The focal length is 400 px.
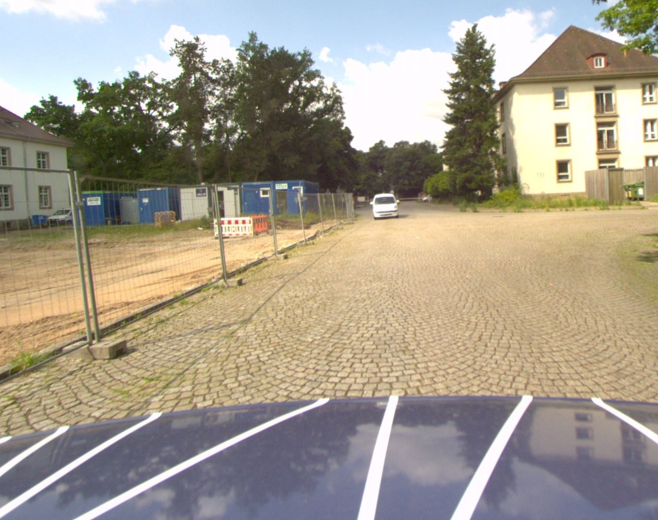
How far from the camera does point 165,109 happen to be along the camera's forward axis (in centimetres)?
6740

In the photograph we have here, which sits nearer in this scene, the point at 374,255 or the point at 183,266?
the point at 374,255

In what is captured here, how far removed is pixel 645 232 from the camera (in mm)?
12279

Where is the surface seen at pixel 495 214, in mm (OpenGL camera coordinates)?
(11540, 3002, -25523)

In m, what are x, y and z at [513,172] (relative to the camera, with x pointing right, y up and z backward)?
(18.96, 8.78, -37.06)

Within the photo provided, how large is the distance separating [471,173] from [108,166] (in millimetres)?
63869

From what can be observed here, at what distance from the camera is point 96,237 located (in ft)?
89.7

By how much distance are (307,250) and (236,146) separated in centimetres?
4008

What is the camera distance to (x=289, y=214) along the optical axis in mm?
29232

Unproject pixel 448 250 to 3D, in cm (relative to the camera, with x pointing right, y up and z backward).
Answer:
(351, 24, -1103)

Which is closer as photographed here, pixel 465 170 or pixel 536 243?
pixel 536 243

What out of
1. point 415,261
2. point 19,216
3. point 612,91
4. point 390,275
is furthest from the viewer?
point 19,216

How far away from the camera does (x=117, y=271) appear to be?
49.4 ft

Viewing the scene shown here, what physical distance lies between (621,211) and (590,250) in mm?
15899

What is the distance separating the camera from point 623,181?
80.1 feet

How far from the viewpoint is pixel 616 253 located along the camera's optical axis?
907cm

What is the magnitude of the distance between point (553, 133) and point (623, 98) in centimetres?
728

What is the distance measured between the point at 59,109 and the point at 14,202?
105 feet

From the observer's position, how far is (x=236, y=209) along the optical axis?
31.8m

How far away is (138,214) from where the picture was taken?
3327 cm

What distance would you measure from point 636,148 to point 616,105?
4579mm

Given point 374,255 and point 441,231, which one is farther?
point 441,231

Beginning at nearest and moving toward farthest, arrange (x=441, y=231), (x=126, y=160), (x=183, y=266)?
(x=183, y=266)
(x=441, y=231)
(x=126, y=160)
